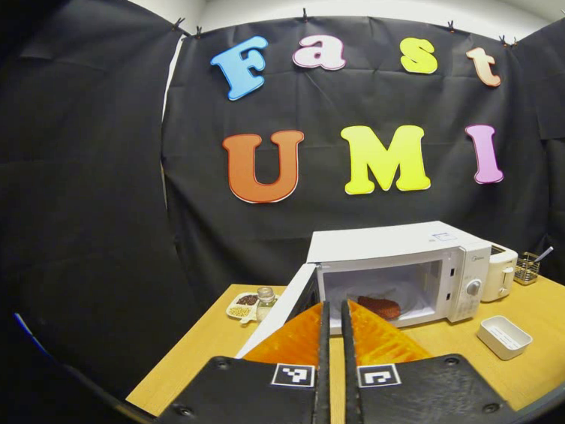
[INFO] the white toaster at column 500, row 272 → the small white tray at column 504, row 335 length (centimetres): 20
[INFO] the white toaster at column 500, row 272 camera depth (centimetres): 40
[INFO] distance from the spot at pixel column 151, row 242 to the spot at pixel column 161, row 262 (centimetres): 10
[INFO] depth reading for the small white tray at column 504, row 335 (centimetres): 28
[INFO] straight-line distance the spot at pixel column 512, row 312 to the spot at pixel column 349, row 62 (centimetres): 119
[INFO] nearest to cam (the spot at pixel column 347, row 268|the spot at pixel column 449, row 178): spot at pixel column 347, row 268
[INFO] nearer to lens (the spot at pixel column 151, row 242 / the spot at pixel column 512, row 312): spot at pixel column 512, row 312
